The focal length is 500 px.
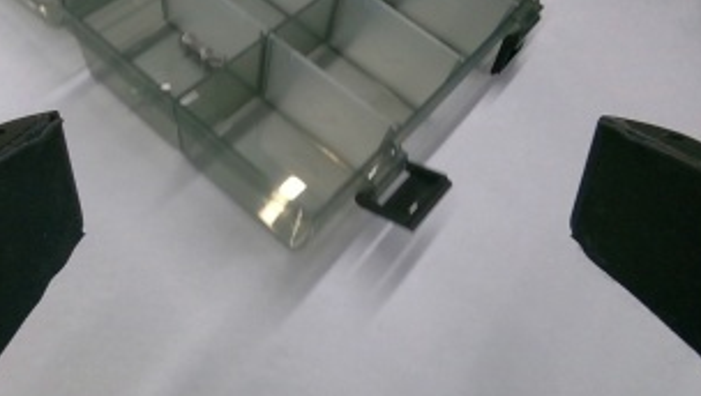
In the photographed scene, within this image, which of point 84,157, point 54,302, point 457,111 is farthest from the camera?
point 457,111

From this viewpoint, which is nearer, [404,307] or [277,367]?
[277,367]

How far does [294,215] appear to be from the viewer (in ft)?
0.54

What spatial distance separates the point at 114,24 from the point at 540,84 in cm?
21.7

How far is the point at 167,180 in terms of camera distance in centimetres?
19.8

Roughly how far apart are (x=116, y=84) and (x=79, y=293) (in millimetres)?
91

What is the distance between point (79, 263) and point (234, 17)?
0.11 meters

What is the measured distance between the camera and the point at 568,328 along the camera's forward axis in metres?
0.21

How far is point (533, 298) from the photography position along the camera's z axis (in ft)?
0.70

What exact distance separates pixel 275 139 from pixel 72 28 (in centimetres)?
9.1

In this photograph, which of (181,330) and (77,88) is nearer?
(181,330)

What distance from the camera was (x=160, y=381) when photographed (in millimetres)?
165

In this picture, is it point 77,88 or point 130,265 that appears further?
point 77,88

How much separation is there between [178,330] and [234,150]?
67 mm

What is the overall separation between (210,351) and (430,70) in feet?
0.48

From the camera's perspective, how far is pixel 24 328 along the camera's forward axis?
0.16m

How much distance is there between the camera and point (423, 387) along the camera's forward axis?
0.19 m

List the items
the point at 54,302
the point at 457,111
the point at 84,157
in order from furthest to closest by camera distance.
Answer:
the point at 457,111
the point at 84,157
the point at 54,302

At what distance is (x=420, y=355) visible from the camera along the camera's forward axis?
191 millimetres

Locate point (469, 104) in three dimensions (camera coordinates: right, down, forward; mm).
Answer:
(57, -46, 252)

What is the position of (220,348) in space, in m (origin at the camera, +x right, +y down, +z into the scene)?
(-0.046, 0.053, 0.175)

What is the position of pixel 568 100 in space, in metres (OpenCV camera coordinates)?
(0.111, -0.051, 0.269)

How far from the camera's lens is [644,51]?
30.0 centimetres
